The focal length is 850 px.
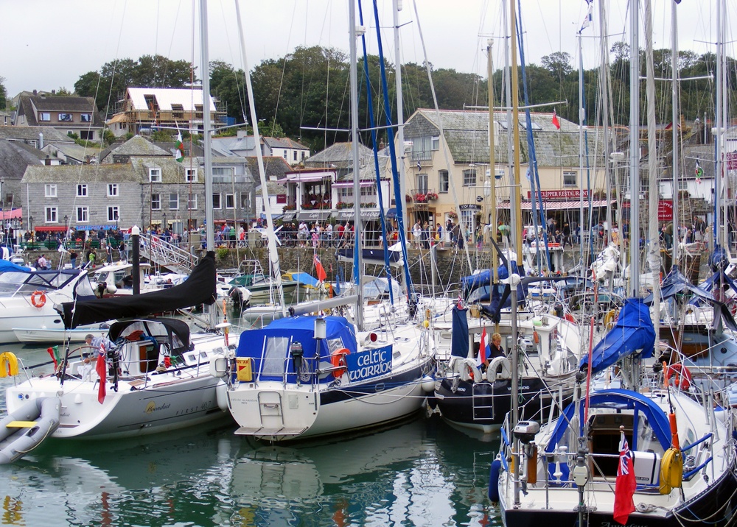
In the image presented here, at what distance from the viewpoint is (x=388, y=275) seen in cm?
2655

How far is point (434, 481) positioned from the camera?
1677 centimetres

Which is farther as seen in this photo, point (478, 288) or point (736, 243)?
point (736, 243)

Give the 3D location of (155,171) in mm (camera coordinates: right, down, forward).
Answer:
(-16134, -7019, 64125)

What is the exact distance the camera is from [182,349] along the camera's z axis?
20.3m

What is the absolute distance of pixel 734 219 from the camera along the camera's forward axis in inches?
1231

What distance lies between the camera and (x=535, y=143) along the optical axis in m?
55.9

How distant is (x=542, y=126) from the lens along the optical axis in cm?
5784

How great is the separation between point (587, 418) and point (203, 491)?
8.16 m

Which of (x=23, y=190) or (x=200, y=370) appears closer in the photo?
(x=200, y=370)

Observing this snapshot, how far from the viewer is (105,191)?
61969mm

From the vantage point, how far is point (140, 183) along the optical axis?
205 ft

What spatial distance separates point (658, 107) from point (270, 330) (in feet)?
146

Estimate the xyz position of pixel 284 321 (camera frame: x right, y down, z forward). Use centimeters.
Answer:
(-191, 131, 1917)

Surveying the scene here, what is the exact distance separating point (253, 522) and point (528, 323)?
9102 millimetres

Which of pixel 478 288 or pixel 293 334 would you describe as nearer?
pixel 293 334

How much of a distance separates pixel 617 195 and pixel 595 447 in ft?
40.8

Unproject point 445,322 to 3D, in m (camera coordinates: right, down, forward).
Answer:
(2.17, 1.67, 23.80)

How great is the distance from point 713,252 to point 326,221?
3633 cm

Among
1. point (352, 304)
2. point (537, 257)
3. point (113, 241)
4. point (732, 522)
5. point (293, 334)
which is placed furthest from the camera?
point (113, 241)

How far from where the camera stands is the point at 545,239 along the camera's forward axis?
3103cm

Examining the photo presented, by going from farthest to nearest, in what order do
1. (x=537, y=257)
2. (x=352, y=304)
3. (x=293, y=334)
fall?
(x=537, y=257)
(x=352, y=304)
(x=293, y=334)

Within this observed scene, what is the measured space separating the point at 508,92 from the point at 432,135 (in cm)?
3238
